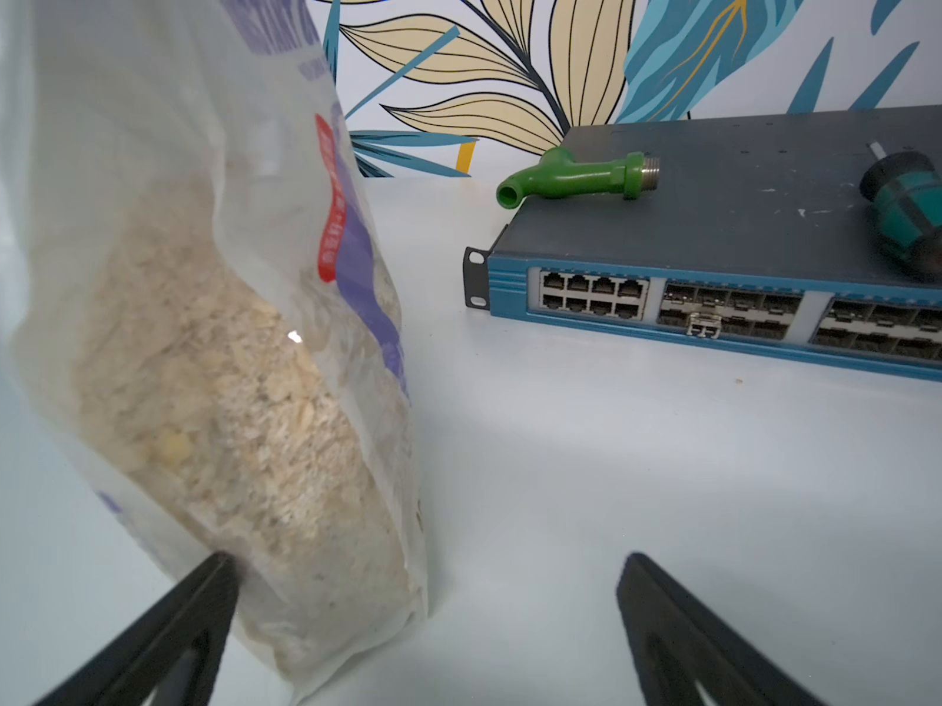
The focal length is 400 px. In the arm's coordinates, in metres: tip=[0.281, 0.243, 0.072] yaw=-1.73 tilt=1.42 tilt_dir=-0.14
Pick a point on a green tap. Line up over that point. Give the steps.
Green tap: at (561, 177)
Where the gripper would land: (454, 673)
Error right in the picture ~ 0.098 m
Error up in the picture ~ 0.251 m
Picture right, in the arm's axes = (cos(yaw), sin(yaw)) = (cos(-1.73), sin(-1.73)) = (-0.159, -0.987)
Picture up, in the arm's axes = (-sin(yaw), cos(yaw)) = (0.987, -0.159)
Move = error right * picture right + error up * picture up = 0.098 * (-0.159, -0.987) + 0.251 * (0.987, -0.159) = (0.232, -0.137) m
Target = tip + move = (0.281, 0.243) + (0.232, -0.137) = (0.513, 0.106) m
Length of the move = sqrt(0.232**2 + (-0.137)**2) = 0.269 m
Lined up before the move (within 0.02 m)? 0.269 >= 0.02, so no
